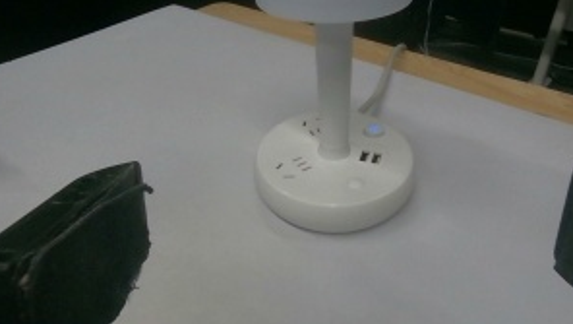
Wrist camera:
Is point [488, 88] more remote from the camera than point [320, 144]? yes
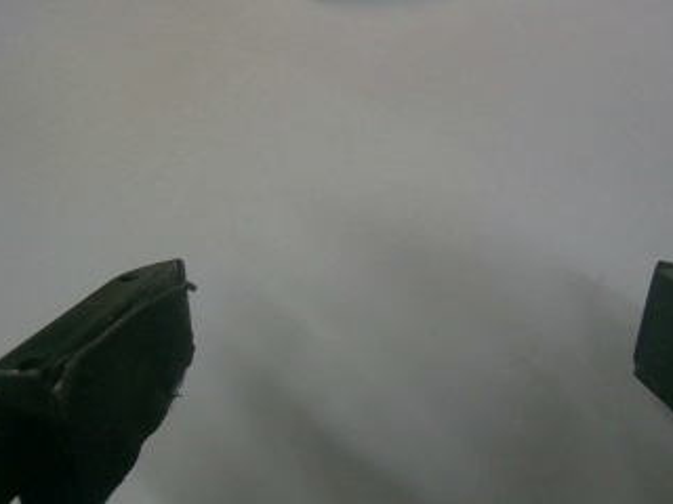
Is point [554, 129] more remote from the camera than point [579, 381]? yes
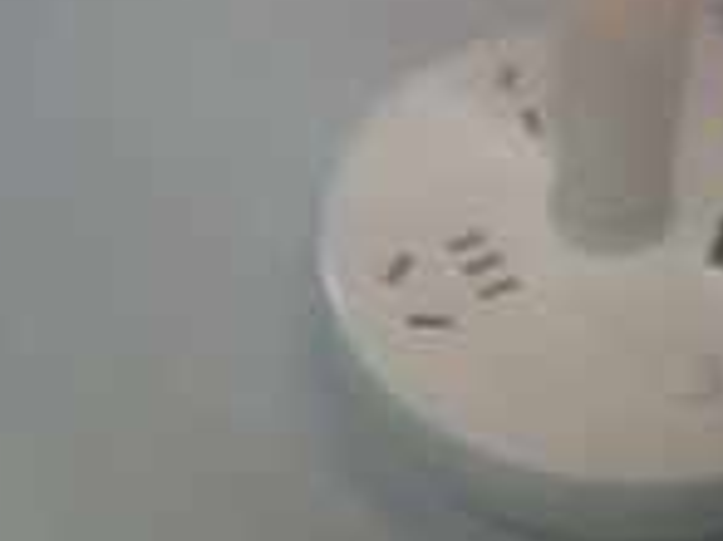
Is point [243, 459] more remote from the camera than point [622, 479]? yes
